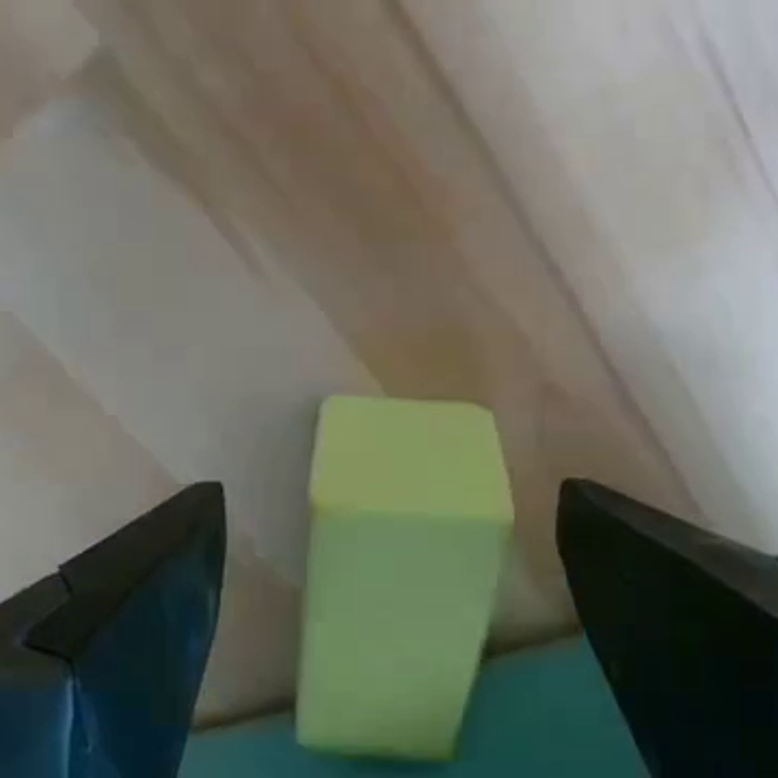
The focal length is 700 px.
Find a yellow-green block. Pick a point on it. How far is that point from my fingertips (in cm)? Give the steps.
Where the fingertips would meet: pixel (400, 511), depth ≈ 10.9 cm
Yellow-green block: pixel (407, 567), depth ≈ 9.8 cm
Ahead = object depth − fingertip depth = 9.8 − 10.9 = -1.1 cm
Right of the fingertips ≈ 0.0 cm
Down from the fingertips ≈ 0.6 cm
Total distance = √(ahead² + right² + down²) = √((-1.1)² + 0.0² + 0.6²) = 1.3 cm
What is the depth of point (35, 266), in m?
0.114
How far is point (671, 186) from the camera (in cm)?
10.1
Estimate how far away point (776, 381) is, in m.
0.117
